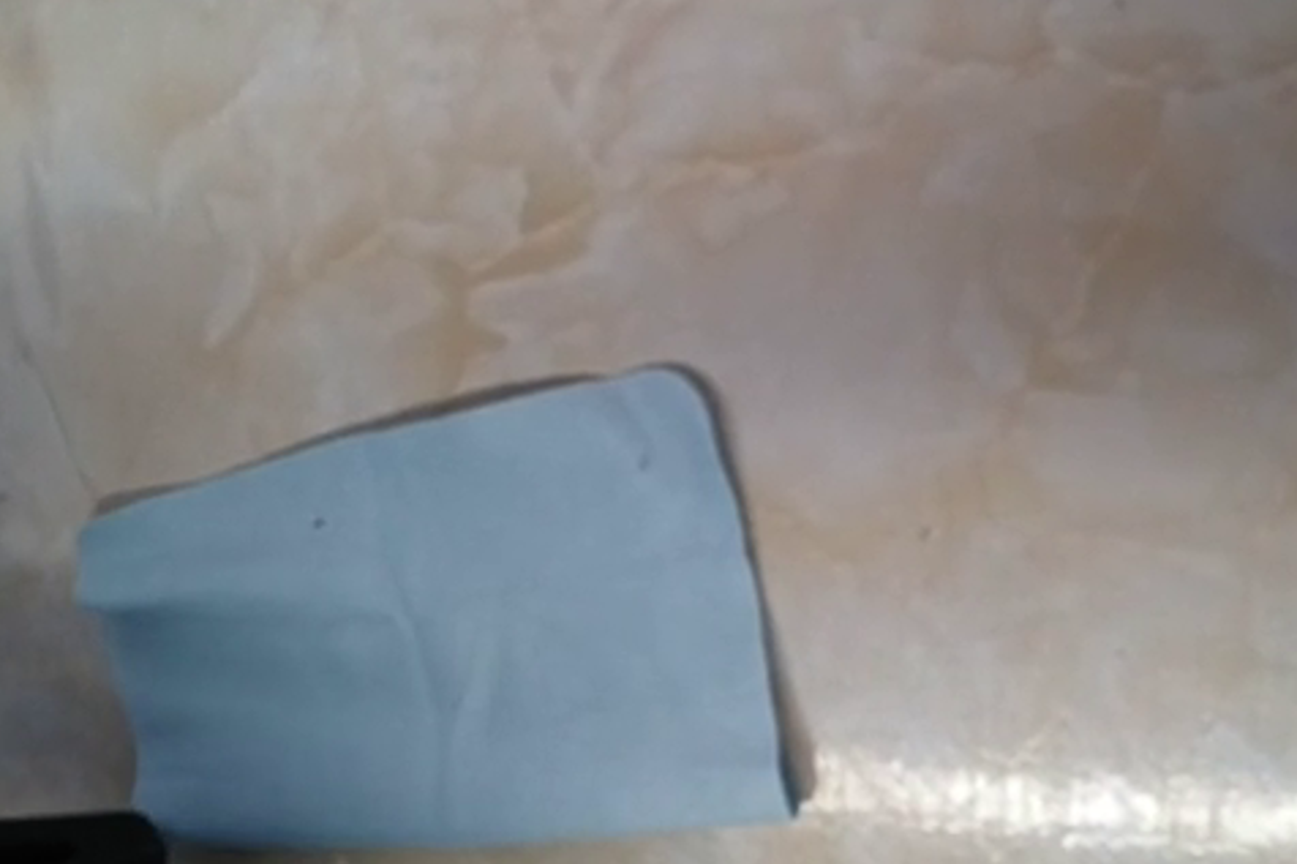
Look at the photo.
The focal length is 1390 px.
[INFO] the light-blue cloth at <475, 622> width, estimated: 7.3 cm.
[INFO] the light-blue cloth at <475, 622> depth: 22.3 cm.
